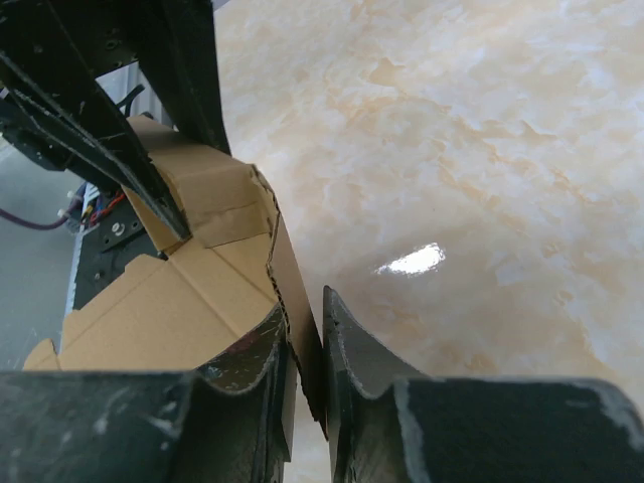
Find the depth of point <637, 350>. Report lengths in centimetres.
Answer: About 19 cm
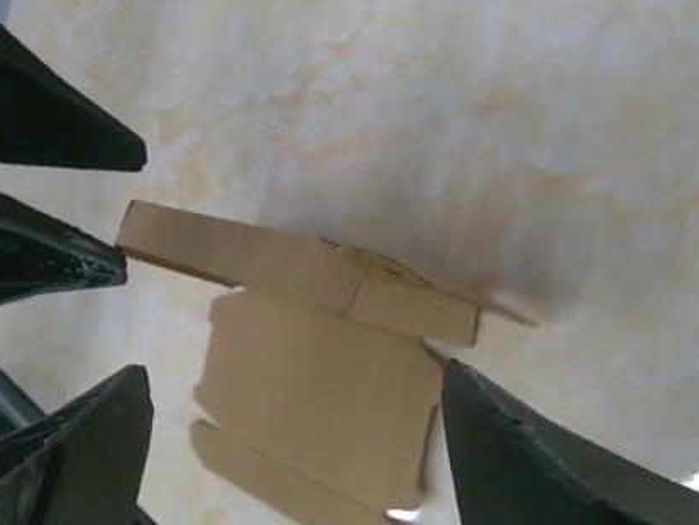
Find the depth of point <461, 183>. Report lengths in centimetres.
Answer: About 30 cm
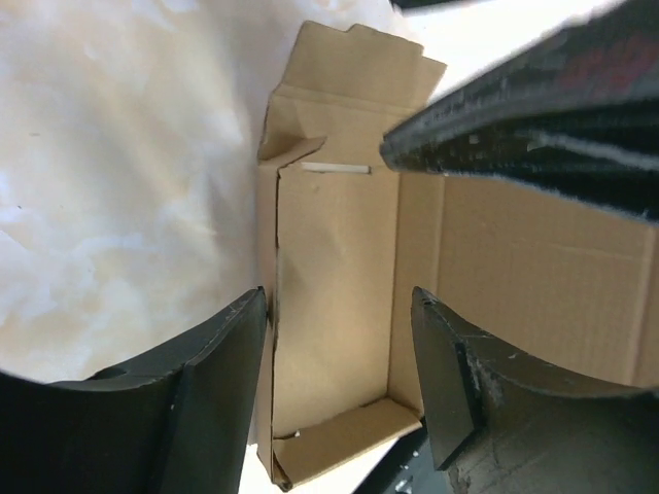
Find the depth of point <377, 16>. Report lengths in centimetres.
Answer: About 18 cm
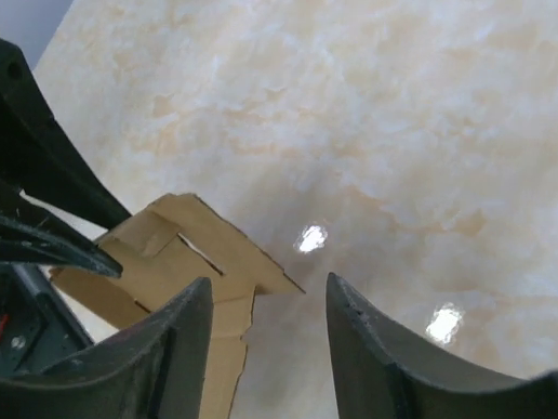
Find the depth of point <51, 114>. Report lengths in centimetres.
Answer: About 22 cm
